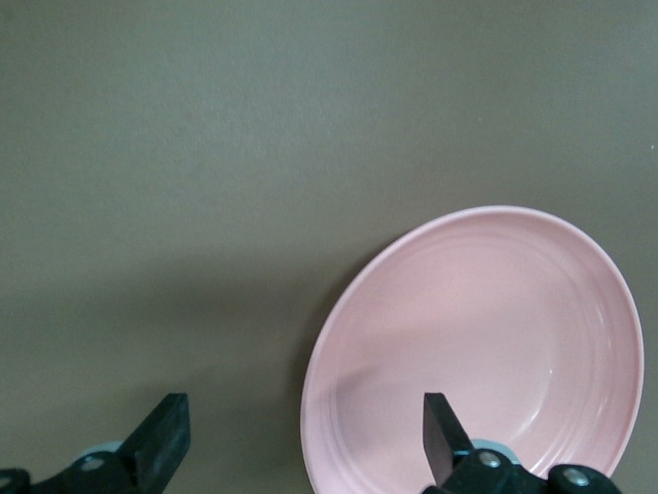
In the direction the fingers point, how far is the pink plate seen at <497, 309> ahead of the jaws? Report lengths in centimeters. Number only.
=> 6.3
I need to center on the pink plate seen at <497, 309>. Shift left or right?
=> right
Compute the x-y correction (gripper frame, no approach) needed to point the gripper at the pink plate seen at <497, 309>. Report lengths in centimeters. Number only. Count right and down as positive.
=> 10.4, -2.4
